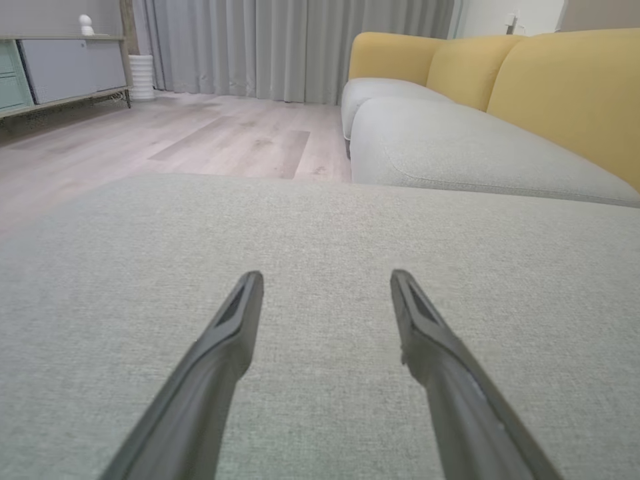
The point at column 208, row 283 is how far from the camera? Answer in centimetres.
About 23.5 cm
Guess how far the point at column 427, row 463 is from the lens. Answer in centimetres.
About 14.3 cm
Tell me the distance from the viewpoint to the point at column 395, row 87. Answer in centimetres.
About 196.7 cm
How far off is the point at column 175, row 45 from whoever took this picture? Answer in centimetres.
About 336.0 cm
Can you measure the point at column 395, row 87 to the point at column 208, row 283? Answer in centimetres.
About 204.1 cm
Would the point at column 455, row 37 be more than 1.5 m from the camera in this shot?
Yes
